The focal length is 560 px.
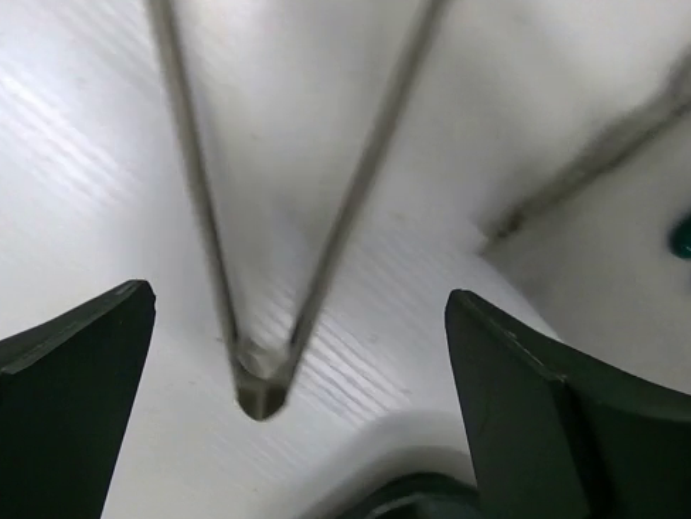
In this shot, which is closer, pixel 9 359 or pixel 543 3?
pixel 9 359

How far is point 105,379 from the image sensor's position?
11.8cm

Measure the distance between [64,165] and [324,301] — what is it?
106mm

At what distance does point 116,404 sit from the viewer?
0.413 feet

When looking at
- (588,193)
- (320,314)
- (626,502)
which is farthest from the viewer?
(320,314)

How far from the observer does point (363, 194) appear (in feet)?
0.645

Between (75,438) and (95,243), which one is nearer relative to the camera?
(75,438)

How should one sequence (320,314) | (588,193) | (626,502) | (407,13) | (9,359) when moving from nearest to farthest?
(626,502) < (9,359) < (407,13) < (588,193) < (320,314)

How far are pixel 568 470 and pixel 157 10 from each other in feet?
0.537

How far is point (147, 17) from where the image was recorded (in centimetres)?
16.7

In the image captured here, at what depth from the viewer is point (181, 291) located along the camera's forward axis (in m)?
0.211

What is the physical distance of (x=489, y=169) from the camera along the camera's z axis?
19.4 centimetres

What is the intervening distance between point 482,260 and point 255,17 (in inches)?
4.58

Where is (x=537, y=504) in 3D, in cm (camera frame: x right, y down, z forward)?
(3.1, 3.9, 9.2)

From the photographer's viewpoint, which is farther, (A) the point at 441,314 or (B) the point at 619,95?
(A) the point at 441,314

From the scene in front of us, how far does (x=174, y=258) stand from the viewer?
204mm

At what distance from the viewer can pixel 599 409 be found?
7.2cm

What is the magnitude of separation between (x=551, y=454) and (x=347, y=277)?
0.430 feet

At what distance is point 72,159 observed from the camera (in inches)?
7.31

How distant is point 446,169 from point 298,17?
7.1 cm

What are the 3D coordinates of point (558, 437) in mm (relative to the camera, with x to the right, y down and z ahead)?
(31, 26, 83)

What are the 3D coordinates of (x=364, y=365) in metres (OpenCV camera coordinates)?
(0.008, 0.043, 0.230)

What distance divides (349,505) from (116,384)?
0.172 meters
